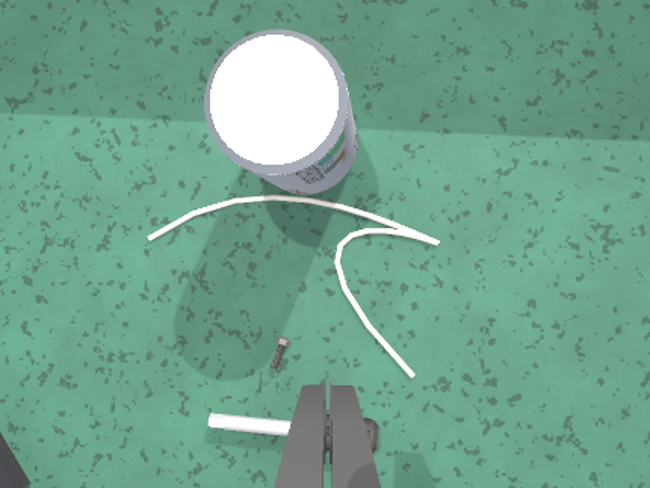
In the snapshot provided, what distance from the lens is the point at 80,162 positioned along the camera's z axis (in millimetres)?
404

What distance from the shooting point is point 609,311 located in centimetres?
37.4

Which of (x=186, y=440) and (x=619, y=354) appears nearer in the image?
(x=619, y=354)

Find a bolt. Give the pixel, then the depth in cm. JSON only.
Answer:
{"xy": [280, 351], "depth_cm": 38.6}

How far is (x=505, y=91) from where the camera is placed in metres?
0.379

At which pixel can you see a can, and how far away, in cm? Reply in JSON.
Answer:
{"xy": [283, 111], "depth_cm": 26.8}

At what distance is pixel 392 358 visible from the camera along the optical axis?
38.6cm

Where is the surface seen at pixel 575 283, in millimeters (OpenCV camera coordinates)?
(155, 24, 375)

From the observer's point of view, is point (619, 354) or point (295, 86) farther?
point (619, 354)

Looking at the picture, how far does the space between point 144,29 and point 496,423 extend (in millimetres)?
342

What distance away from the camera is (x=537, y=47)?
37.7 centimetres

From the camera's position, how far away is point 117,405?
40.2 centimetres

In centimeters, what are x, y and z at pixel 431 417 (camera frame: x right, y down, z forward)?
(6.7, 10.9, 38.4)

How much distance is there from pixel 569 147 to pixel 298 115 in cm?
19.6

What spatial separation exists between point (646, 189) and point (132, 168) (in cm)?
32.7

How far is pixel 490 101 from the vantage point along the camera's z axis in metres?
0.380

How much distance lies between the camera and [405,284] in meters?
0.385

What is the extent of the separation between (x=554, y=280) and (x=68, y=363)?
31.9 centimetres

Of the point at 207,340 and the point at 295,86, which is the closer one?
the point at 295,86
